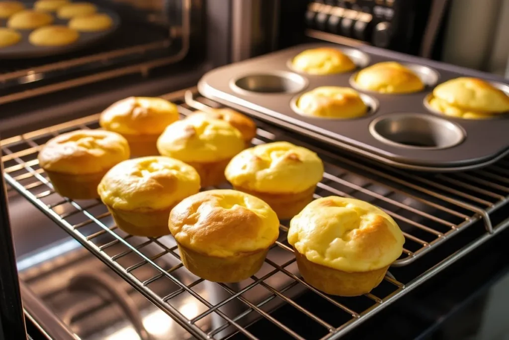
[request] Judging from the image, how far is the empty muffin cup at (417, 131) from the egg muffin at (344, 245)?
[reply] about 0.181 meters
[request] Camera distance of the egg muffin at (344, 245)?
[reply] about 0.529 meters
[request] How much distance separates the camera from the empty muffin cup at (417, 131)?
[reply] about 0.677 meters
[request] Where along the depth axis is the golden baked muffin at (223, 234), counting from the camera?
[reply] about 0.537 meters
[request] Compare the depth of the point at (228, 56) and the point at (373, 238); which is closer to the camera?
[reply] the point at (373, 238)
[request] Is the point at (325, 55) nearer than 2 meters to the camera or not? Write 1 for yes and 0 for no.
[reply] 1
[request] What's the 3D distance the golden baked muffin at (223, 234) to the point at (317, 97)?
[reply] about 0.196 meters
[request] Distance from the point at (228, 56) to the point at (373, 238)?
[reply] about 0.332 meters
